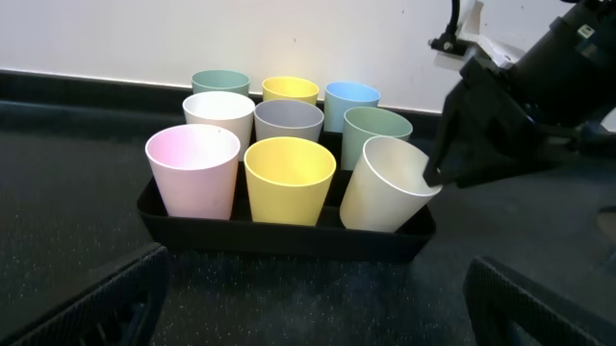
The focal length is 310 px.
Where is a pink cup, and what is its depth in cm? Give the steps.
Position in the image: (191, 150)
Opposite edges: (188, 216), (194, 124)
Size in pixels = √((194 − 188)² + (216 − 124)²) = 92 px
Actual size ≈ 8.2 cm
Distance from the camera = focal length × actual size / size in pixels = 310 × 8.2 / 92 = 27.6 cm
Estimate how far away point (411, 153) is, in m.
0.282
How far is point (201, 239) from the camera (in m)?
0.268
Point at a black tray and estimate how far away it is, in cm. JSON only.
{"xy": [325, 240], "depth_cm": 26.2}
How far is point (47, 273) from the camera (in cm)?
24.2
